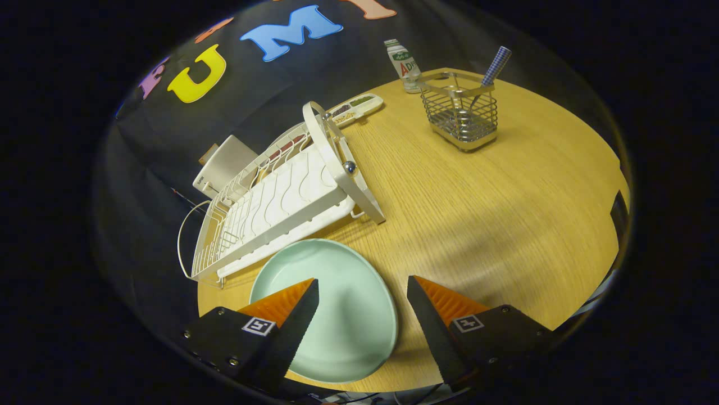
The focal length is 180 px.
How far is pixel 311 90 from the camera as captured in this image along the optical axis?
558mm

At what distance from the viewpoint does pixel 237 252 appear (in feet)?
0.68

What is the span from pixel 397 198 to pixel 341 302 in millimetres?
150

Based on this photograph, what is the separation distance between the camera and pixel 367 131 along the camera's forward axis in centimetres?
35.0

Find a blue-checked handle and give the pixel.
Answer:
(497,64)

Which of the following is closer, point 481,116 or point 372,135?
point 481,116

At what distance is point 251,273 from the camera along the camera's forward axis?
26.6 centimetres

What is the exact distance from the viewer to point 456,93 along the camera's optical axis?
0.459 ft

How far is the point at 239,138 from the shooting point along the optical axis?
22.93 inches

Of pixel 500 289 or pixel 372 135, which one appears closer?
pixel 500 289

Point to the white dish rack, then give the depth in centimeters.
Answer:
(274, 207), 31.6 centimeters

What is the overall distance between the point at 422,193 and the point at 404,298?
134mm

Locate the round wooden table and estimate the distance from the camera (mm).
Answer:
[506,225], 139 mm

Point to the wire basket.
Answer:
[464,115]

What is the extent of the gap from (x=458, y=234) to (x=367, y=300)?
0.364 ft

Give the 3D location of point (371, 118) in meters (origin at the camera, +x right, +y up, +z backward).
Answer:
(0.016, 0.246, -0.384)

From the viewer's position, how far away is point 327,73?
520 millimetres

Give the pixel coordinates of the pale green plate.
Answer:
(348, 314)

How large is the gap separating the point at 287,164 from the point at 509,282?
0.46 m

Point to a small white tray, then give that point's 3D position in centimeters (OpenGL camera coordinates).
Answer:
(359,107), at (-1.3, 31.3, -42.0)

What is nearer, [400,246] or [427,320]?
[427,320]

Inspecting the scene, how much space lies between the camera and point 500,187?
6.43 inches

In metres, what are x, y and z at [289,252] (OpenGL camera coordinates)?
(-0.096, -0.062, -0.215)
